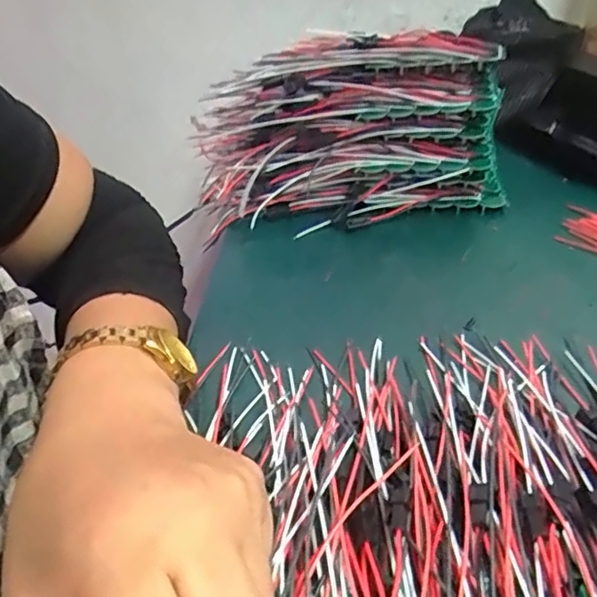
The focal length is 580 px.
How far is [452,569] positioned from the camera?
0.202 meters

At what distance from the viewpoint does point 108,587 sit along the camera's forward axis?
0.473ft

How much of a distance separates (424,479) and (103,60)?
1.916 ft

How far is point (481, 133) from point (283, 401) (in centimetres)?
25.0

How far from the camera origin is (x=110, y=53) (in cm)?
63.2

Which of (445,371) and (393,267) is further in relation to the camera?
(393,267)

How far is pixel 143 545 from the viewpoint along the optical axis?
14.9 centimetres

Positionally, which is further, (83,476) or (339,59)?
(339,59)

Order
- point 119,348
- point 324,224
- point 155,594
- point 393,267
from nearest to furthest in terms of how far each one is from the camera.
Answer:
point 155,594 < point 119,348 < point 393,267 < point 324,224

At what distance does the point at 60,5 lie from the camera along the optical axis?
615mm

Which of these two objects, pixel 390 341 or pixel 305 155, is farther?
pixel 305 155

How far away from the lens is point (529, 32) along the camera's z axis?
522 millimetres

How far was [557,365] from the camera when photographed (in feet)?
0.976

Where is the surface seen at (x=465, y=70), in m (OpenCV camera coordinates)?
(0.122, -0.167, 0.428)

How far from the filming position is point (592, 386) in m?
0.282

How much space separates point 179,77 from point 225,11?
0.085 meters

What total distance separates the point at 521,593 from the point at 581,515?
0.036m

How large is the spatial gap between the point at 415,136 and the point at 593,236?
141 mm

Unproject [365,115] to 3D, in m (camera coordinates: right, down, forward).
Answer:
(0.049, -0.133, 0.425)

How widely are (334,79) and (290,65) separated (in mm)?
46

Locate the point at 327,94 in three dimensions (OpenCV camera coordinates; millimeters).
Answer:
(22, -153, 437)

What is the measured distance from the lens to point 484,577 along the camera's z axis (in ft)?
0.662

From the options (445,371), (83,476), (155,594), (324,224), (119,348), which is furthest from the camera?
(324,224)
